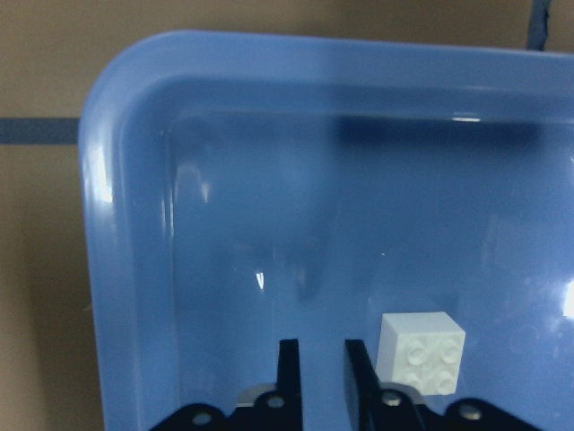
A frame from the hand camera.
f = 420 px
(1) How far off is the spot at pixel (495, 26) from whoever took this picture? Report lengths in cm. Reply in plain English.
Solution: The z-distance from the camera to the spot at pixel (495, 26) is 17.2 cm.
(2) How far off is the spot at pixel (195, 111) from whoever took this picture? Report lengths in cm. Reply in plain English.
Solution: The z-distance from the camera to the spot at pixel (195, 111) is 16.0 cm.
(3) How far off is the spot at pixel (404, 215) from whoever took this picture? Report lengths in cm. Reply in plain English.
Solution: The z-distance from the camera to the spot at pixel (404, 215) is 18.7 cm.
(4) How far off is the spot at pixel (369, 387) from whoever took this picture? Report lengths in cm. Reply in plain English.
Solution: The z-distance from the camera to the spot at pixel (369, 387) is 12.2 cm.
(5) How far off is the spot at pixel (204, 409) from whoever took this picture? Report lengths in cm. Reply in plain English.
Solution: The z-distance from the camera to the spot at pixel (204, 409) is 10.7 cm.
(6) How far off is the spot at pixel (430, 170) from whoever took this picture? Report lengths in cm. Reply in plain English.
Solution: The z-distance from the camera to the spot at pixel (430, 170) is 18.3 cm.
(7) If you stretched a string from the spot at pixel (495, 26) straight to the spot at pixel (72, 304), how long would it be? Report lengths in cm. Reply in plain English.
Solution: The direct distance between the spot at pixel (495, 26) and the spot at pixel (72, 304) works out to 21.2 cm.
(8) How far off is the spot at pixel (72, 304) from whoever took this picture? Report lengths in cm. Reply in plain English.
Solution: From the look of it, the spot at pixel (72, 304) is 17.6 cm from the camera.
